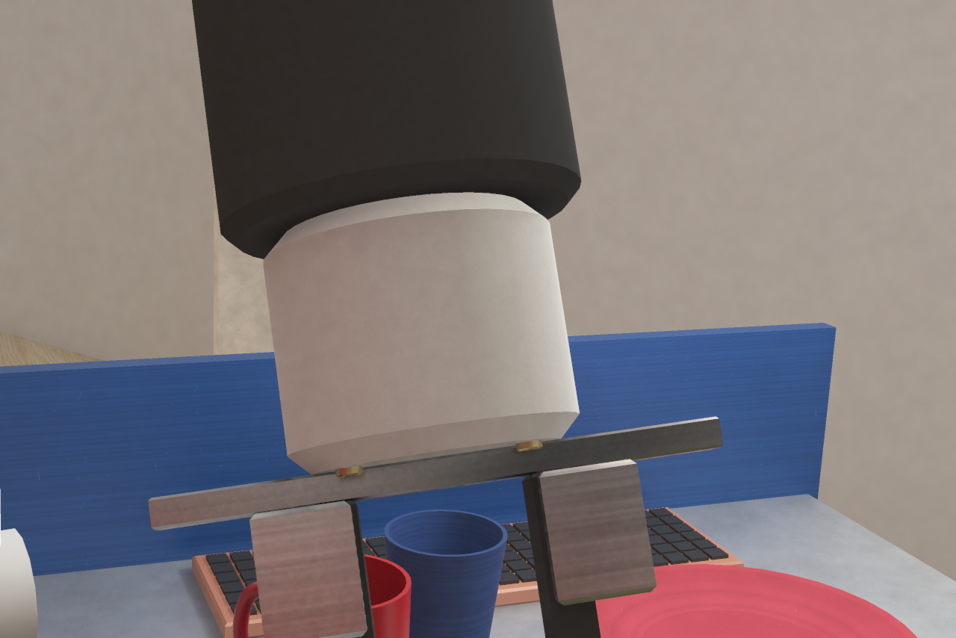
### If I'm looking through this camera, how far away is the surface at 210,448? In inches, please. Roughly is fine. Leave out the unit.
45

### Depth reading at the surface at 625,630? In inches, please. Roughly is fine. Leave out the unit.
42

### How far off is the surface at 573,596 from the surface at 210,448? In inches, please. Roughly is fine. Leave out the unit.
36

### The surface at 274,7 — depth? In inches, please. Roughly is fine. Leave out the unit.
10

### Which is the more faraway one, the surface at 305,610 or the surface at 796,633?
surface at 796,633

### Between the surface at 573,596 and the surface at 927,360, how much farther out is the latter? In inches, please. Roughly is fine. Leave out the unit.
105

